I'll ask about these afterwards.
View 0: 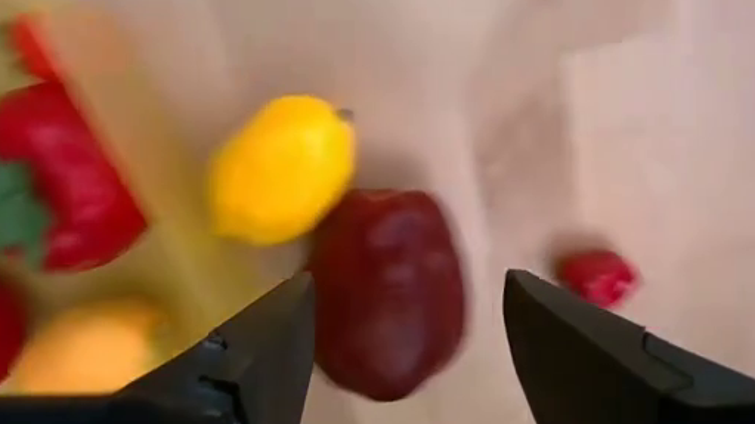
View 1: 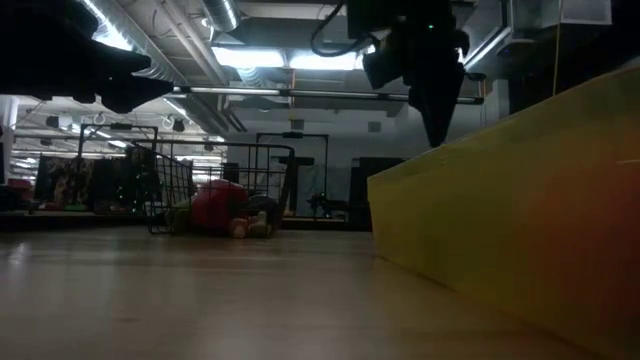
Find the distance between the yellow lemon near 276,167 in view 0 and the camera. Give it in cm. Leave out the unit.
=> 18.3
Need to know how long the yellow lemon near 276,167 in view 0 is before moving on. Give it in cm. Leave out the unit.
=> 7.2
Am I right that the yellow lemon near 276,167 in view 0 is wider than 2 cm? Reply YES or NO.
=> YES
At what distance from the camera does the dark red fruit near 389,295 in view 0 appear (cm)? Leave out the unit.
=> 18.5
